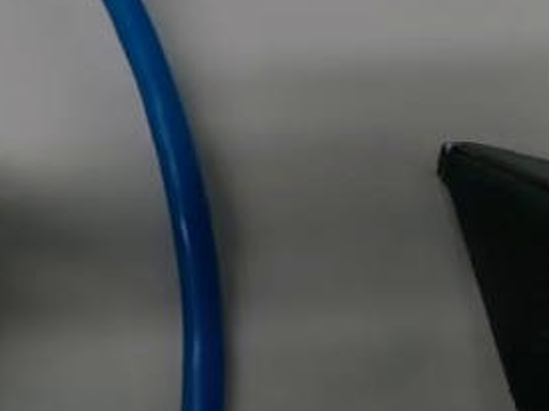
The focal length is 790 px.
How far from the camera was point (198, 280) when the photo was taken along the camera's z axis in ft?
0.302

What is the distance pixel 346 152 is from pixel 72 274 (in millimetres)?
38

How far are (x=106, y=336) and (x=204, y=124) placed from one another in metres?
0.029

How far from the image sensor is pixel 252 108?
102 millimetres

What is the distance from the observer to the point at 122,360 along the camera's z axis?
0.310ft

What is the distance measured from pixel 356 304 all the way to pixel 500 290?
17 mm

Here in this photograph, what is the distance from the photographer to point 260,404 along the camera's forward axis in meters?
0.096

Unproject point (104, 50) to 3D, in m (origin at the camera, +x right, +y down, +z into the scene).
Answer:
(-0.022, -0.020, 0.101)

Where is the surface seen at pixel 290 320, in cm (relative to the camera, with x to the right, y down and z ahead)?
(0.2, 1.4, 9.9)

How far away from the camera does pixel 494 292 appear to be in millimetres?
95

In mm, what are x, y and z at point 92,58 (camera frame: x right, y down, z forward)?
(-24, -19, 101)

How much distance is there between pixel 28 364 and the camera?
92mm

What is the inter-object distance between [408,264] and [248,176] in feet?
0.072

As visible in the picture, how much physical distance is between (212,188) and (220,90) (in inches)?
0.51

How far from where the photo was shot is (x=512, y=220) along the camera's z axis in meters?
0.090

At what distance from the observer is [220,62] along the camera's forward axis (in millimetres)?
103

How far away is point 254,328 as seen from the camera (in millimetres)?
98
